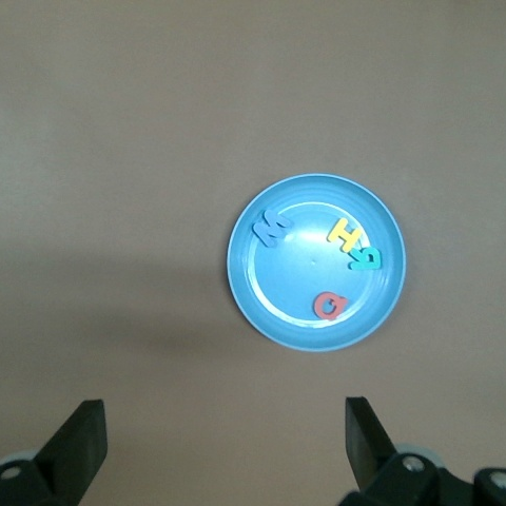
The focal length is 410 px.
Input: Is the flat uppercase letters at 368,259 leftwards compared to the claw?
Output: no
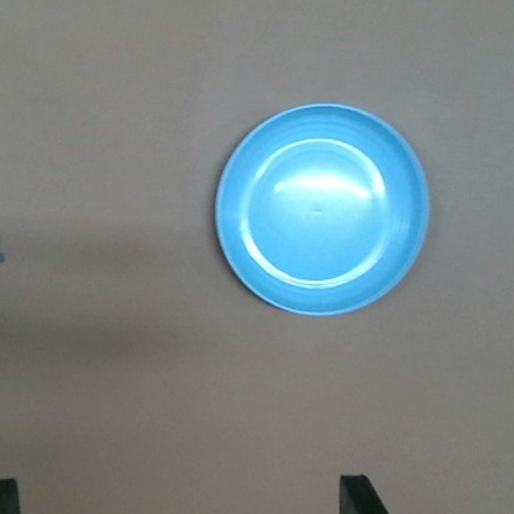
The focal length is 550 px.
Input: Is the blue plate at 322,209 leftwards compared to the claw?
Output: no
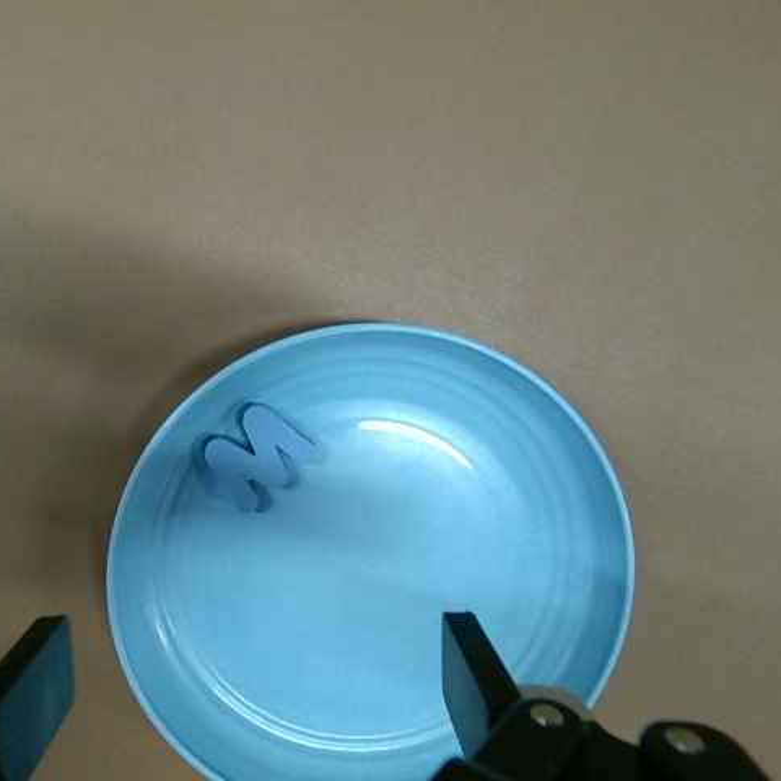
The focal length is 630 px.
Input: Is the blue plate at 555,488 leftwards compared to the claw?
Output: no
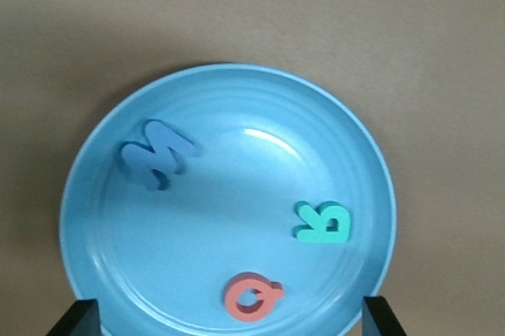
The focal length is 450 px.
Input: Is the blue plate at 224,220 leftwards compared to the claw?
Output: yes
